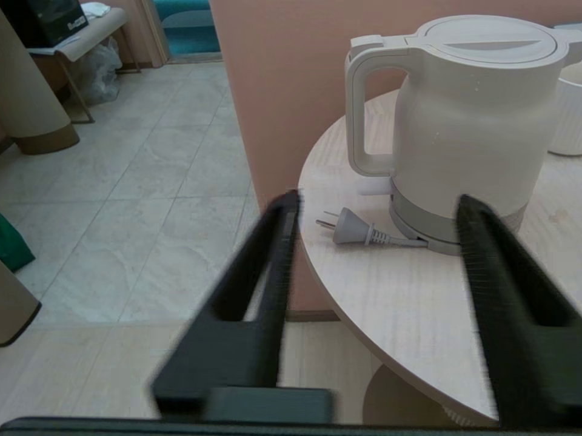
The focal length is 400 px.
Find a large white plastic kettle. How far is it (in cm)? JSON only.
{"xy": [482, 61], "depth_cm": 29.1}
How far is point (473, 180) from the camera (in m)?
0.336
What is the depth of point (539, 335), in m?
0.074
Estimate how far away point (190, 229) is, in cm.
154.1
